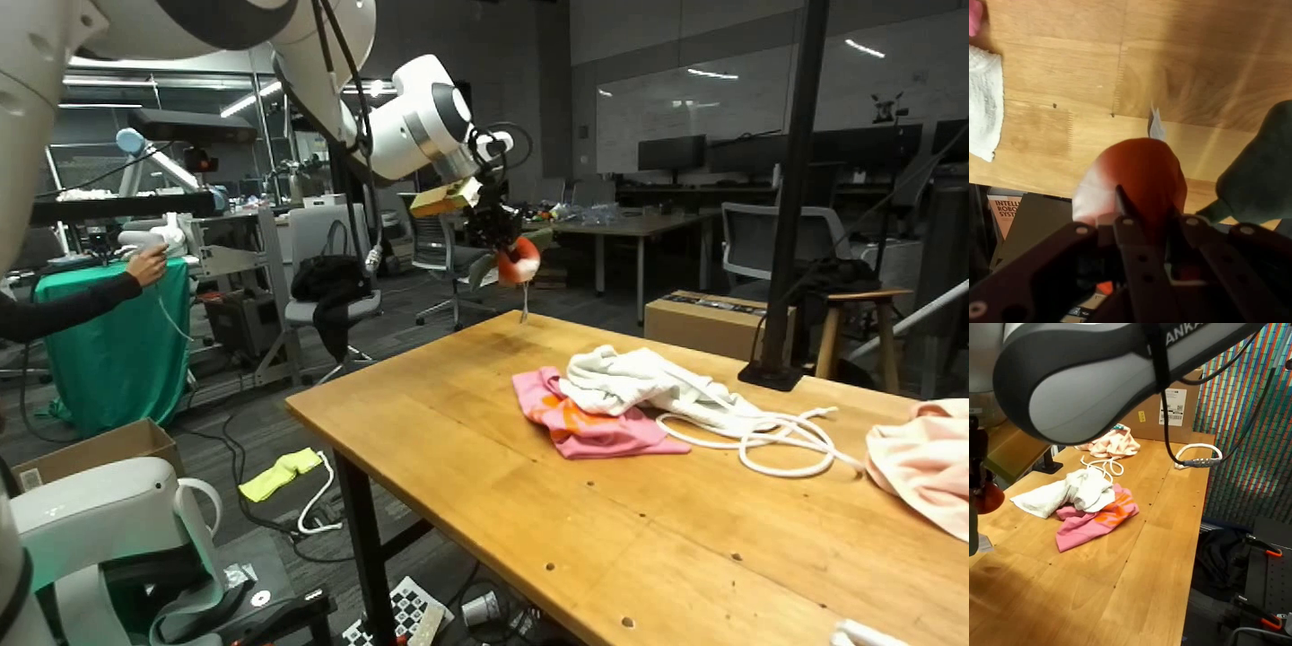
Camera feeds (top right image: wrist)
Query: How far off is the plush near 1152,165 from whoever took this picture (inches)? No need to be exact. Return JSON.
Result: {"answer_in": 6}
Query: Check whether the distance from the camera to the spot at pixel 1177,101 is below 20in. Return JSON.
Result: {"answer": true}
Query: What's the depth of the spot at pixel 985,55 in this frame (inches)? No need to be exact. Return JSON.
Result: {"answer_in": 12}
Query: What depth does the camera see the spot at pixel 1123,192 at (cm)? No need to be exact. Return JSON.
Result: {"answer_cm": 16}
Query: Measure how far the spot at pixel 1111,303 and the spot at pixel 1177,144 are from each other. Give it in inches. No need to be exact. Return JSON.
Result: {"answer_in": 12}
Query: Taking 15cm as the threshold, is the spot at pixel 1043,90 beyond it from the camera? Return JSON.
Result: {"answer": true}
